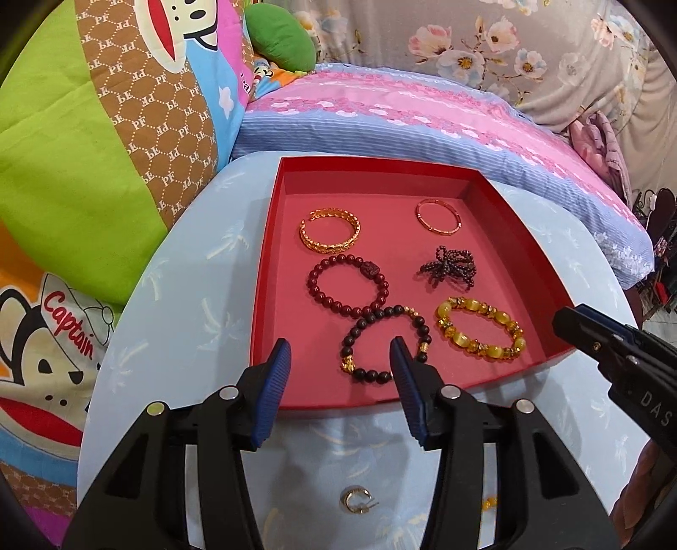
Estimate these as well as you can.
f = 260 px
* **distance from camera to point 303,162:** 10 inches.
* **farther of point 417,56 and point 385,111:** Point 417,56.
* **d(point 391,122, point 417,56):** 32 inches.
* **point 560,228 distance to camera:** 12 inches.
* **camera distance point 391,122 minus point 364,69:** -16 inches.
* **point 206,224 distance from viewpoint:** 10 inches.
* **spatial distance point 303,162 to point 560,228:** 16 inches.
